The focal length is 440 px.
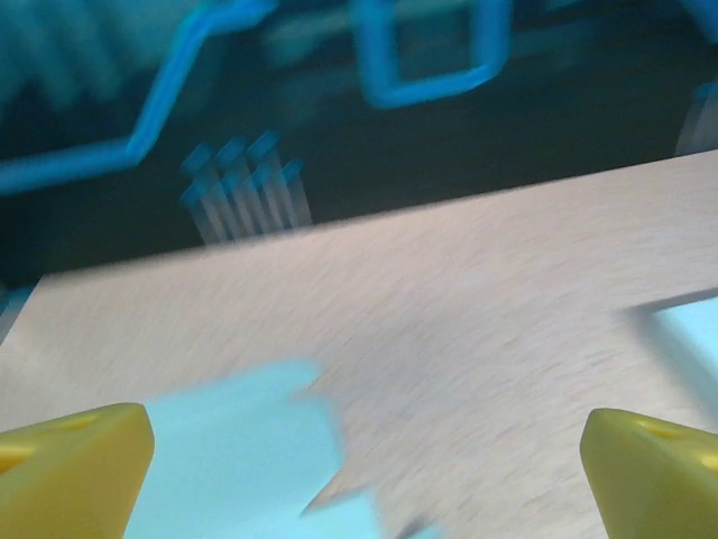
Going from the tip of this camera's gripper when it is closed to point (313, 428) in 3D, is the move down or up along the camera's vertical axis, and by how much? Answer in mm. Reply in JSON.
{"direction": "down", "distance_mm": 98}

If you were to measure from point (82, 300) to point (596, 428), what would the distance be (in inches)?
23.10

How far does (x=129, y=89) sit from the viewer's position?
42.5 cm

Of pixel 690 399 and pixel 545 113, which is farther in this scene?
pixel 545 113

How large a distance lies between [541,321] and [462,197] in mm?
208

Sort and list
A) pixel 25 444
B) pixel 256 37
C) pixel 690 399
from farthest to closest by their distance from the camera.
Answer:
1. pixel 256 37
2. pixel 690 399
3. pixel 25 444

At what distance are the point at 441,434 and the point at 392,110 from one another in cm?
32.9

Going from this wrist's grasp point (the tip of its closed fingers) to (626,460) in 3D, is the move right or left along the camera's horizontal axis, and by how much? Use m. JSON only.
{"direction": "right", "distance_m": 0.047}

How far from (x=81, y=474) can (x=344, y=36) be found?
433 mm

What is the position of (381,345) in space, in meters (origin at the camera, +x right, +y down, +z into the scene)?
(0.022, 0.073, 0.417)

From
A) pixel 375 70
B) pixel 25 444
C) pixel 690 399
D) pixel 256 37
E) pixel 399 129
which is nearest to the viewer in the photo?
pixel 25 444

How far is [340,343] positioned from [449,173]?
252 millimetres

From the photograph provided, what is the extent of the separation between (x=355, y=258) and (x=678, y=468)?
0.449 meters

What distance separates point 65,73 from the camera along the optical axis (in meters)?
0.409

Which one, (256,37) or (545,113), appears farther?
(545,113)

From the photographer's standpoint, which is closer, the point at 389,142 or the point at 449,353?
the point at 449,353

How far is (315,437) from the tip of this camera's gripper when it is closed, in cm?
28.4

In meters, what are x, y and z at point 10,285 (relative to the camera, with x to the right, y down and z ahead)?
(-0.452, 0.022, 0.561)

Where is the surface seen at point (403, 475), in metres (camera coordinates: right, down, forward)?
(0.033, 0.155, 0.327)

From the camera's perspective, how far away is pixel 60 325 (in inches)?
19.84

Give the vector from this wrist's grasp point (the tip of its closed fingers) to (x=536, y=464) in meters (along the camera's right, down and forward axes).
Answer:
(0.130, 0.109, 0.226)

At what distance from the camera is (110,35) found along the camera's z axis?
39.3cm

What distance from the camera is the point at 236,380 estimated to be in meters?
0.410

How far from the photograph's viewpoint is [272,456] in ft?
1.148

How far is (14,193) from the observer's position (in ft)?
1.573

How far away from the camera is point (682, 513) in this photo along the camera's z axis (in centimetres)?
6.5

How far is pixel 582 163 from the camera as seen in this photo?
0.548m
